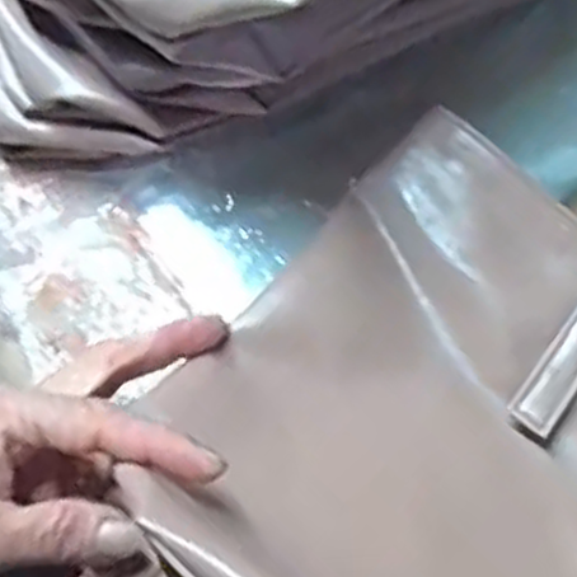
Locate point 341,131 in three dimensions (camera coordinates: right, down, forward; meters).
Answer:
(0.028, -0.084, 0.519)

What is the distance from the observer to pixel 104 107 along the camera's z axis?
456 mm

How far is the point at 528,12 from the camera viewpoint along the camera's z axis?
557 mm

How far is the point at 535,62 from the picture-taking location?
1.803ft

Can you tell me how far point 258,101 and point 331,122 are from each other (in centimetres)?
6.4

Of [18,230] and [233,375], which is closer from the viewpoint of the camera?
[233,375]

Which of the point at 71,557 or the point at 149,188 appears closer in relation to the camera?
the point at 71,557

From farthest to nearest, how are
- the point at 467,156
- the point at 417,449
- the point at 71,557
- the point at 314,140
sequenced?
the point at 314,140
the point at 467,156
the point at 417,449
the point at 71,557

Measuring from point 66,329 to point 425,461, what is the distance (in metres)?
0.167

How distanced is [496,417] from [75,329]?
0.614 feet

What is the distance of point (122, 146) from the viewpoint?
46.7 centimetres

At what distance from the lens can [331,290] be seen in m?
0.443

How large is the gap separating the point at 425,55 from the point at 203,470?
0.268 meters

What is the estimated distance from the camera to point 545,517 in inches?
15.82

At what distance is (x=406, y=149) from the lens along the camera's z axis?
46.0cm

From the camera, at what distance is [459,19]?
1.666 feet

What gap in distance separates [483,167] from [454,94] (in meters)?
0.088

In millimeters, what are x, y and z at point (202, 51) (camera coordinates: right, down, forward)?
(-35, -97, 396)

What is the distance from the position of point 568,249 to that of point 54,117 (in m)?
0.247

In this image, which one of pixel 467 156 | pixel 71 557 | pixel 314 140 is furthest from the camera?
pixel 314 140

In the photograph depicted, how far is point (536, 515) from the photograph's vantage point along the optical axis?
0.402m

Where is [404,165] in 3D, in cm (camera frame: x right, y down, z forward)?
(5.5, -5.8, 45.8)

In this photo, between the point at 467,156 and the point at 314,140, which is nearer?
the point at 467,156
